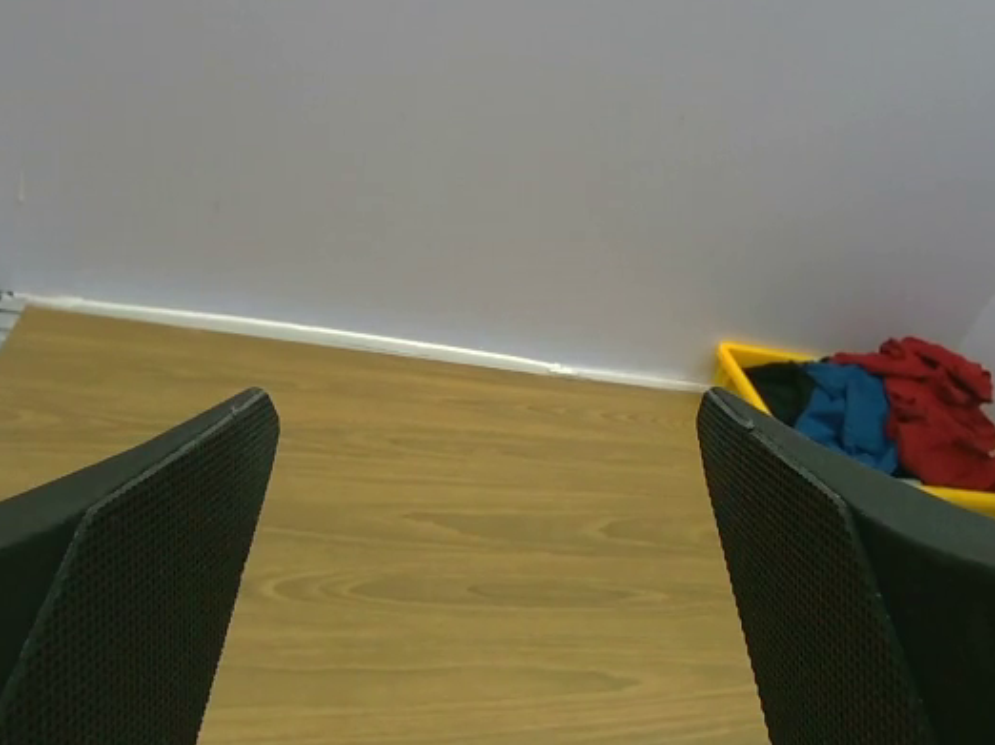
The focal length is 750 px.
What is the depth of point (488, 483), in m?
0.715
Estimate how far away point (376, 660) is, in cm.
53.0
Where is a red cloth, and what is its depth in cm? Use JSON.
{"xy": [938, 393], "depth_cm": 86.6}
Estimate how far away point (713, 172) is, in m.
0.826
